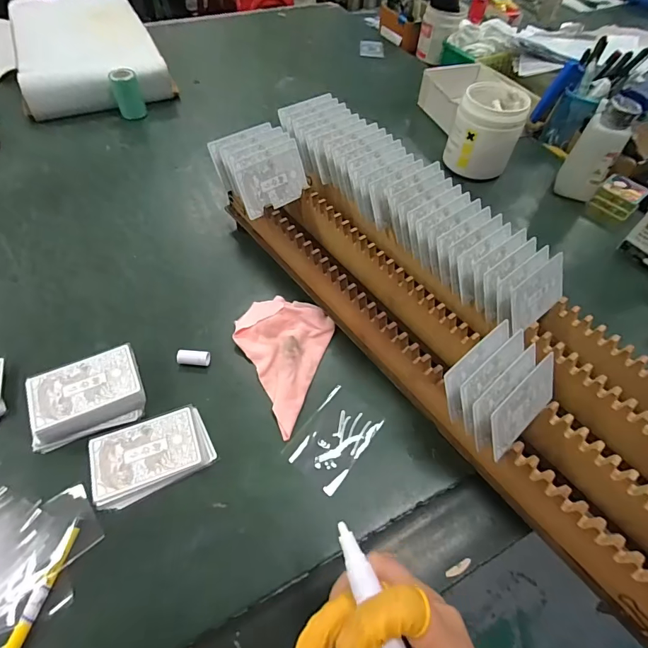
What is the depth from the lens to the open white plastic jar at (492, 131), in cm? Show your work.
Edge pixels: (504, 82), (466, 179)
True span parallel to the image plane ~ 15.3 cm
Span in pixels = sqrt((504 - 466)**2 + (179 - 82)**2) = 104 px
Focal length ~ 390 px
Depth = focal length * true span / span in pixels = 390 * 15.3 / 104 = 57.4 cm
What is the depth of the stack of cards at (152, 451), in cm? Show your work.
Edge pixels: (90, 483), (212, 441)
True span parallel to the image plane ~ 11.0 cm
Span in pixels = sqrt((212 - 90)**2 + (483 - 441)**2) = 129 px
Depth = focal length * true span / span in pixels = 390 * 11.0 / 129 = 33.3 cm
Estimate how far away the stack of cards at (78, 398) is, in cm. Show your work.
Edge pixels: (29, 419), (141, 379)
True span parallel to the image plane ~ 10.8 cm
Span in pixels = sqrt((141 - 29)**2 + (419 - 379)**2) = 119 px
Depth = focal length * true span / span in pixels = 390 * 10.8 / 119 = 35.4 cm
